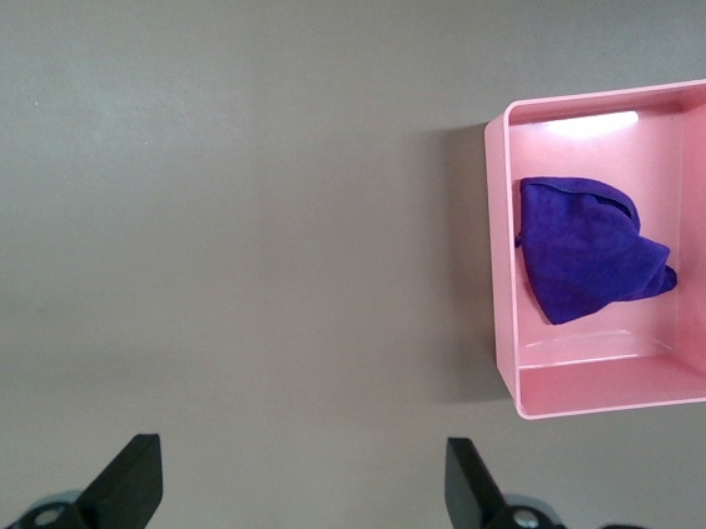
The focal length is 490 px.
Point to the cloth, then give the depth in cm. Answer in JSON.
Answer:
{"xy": [588, 248], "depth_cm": 52.5}

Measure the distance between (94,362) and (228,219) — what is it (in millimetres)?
251

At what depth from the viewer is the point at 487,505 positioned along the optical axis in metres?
0.114

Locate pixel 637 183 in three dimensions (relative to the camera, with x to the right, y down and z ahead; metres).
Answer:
(0.327, -0.093, 0.562)

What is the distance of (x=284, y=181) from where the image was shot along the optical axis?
1.808 feet

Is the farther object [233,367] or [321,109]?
[233,367]

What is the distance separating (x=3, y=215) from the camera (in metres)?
0.553

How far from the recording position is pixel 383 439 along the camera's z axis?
0.617 meters

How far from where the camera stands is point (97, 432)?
1.994 feet

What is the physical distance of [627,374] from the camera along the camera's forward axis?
562mm

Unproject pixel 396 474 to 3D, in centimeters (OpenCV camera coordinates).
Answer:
(5.6, 27.4, 62.6)

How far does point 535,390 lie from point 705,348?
0.201 metres

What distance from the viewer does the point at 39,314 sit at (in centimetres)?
57.7

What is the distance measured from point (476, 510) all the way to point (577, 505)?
25.35 inches

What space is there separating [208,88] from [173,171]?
0.331 feet

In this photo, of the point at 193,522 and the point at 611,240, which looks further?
the point at 193,522

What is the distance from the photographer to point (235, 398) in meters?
0.602

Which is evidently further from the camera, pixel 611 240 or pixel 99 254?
pixel 99 254
